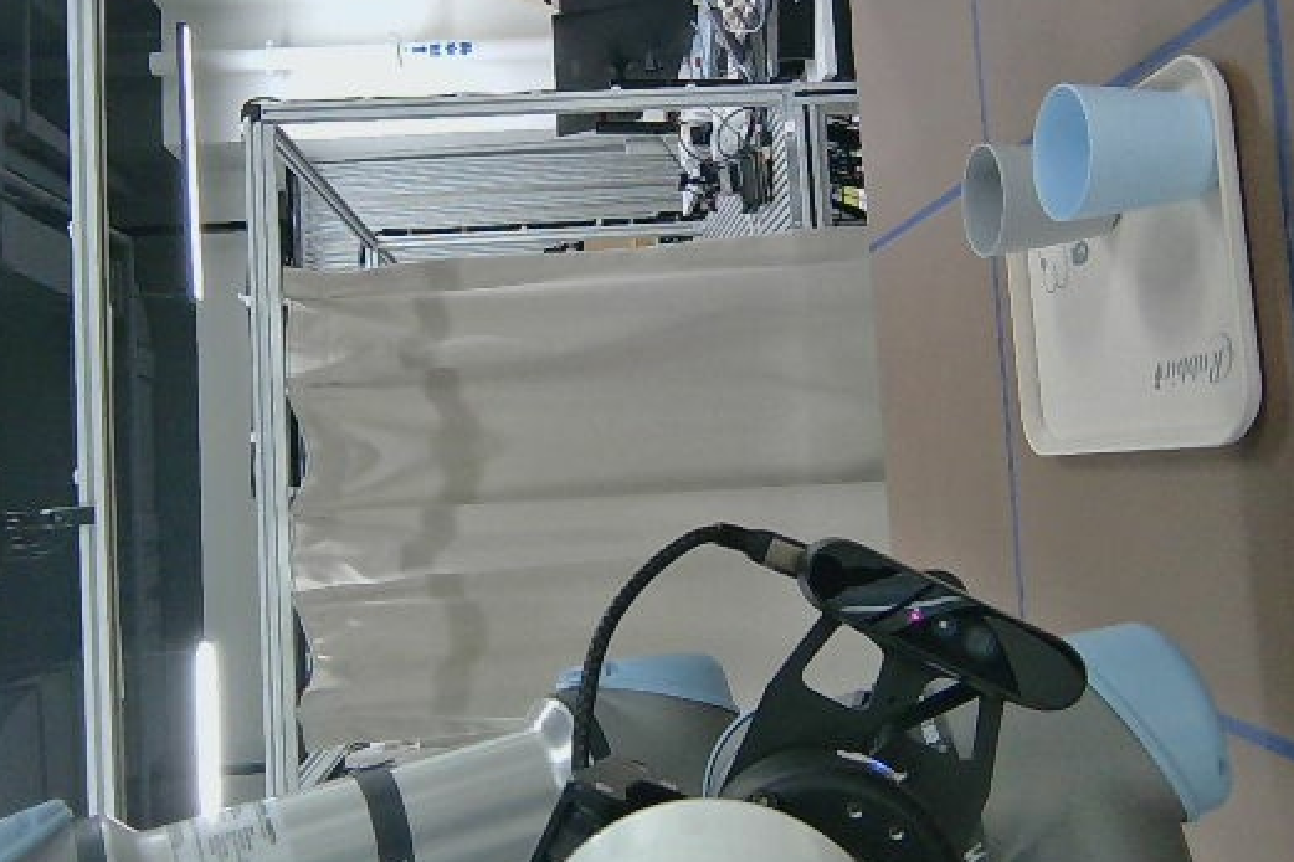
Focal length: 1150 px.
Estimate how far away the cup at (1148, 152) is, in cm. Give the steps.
Real span: about 9.7 cm
Endpoints: (1034, 152), (1215, 152)
Span in the image = 1215 - 1034 = 181 px
Distance = focal length * real span / span in the image = 1150 * 9.7 / 181 = 61.6 cm
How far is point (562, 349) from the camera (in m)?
1.951
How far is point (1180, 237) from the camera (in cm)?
68.2
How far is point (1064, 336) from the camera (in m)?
0.849
